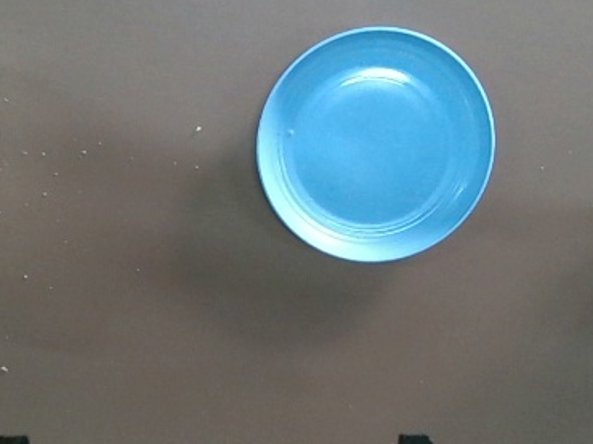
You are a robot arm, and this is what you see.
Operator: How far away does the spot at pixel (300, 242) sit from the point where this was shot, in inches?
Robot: 22.4 inches
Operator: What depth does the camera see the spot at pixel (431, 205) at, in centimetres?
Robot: 55.3 centimetres
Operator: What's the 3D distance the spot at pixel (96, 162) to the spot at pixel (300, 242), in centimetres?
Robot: 19.6 centimetres
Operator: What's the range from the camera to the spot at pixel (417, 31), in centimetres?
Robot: 52.5 centimetres
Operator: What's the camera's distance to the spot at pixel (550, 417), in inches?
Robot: 24.8 inches
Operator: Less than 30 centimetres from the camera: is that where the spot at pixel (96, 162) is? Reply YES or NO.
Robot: NO
